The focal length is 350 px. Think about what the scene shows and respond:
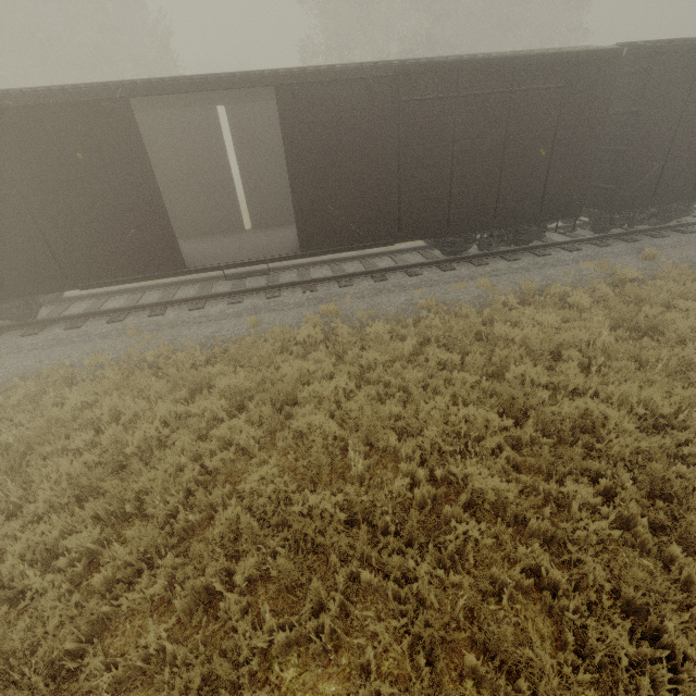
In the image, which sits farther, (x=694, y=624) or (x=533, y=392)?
(x=533, y=392)

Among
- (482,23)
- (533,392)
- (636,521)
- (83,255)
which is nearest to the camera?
(636,521)

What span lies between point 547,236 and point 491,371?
8354mm

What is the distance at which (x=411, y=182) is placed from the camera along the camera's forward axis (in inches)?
332

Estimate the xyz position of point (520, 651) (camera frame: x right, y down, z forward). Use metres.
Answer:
(1.52, 2.69, 3.07)

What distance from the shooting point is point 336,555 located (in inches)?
169

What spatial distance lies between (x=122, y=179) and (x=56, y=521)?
6.41 metres

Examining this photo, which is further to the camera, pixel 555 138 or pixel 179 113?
pixel 179 113

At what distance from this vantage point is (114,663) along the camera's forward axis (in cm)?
355

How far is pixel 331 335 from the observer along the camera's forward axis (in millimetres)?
8484

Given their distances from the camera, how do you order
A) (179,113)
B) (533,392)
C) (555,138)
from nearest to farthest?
1. (533,392)
2. (555,138)
3. (179,113)

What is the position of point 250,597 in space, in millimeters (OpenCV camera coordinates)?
(-1048, 2688, 3748)

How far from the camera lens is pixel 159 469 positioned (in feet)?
17.0

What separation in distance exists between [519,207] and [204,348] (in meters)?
8.88

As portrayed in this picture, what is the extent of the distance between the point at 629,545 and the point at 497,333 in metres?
4.45

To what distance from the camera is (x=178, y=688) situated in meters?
3.10

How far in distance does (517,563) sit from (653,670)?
4.18 feet

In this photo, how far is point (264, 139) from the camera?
10.2m

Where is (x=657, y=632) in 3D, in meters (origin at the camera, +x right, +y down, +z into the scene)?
(2.98, 2.74, 3.35)

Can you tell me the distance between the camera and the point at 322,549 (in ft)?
13.6

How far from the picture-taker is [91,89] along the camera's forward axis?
634 centimetres

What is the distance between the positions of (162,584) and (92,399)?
4.47 m
